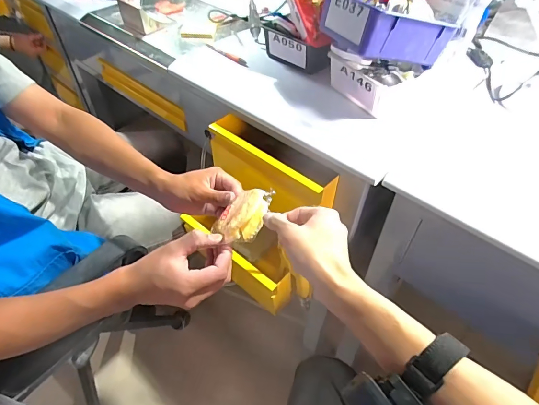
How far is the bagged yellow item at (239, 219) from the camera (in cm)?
45.7
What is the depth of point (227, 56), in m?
0.773
